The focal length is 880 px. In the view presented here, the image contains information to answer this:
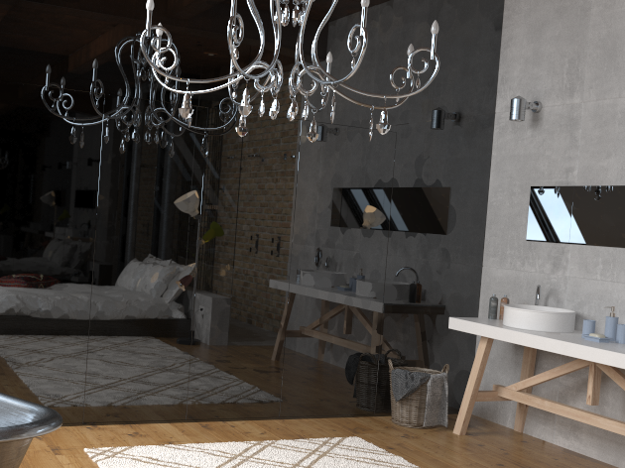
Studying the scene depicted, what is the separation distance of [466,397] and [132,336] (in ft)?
7.29

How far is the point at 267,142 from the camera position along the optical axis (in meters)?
5.72

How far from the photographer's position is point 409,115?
622 cm

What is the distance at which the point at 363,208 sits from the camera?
6.08 meters

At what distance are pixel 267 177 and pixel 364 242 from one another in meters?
0.86

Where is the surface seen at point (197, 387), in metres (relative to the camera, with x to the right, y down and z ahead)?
(-0.73, 0.98, 5.57)

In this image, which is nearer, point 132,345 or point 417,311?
point 132,345

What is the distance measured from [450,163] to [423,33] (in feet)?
3.07

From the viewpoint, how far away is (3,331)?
16.4 ft

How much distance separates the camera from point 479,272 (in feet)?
21.6

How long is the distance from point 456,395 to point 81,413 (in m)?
2.78

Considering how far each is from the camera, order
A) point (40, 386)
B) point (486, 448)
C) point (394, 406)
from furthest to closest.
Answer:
point (394, 406), point (486, 448), point (40, 386)

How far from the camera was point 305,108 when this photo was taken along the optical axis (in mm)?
4378

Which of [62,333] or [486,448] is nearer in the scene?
[62,333]

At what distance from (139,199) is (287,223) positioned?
1021mm

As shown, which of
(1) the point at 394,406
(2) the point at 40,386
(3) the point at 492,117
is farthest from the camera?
(3) the point at 492,117

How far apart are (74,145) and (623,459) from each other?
12.3 ft

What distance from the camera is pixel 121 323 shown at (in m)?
5.31

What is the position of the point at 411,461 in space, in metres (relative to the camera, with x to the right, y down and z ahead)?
(0.57, 1.31, 5.06)

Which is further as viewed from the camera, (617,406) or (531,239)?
(531,239)

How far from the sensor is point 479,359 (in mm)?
5787

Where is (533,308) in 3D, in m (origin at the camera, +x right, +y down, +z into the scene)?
(1.45, 0.50, 5.87)

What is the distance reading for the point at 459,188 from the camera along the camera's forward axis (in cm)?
645
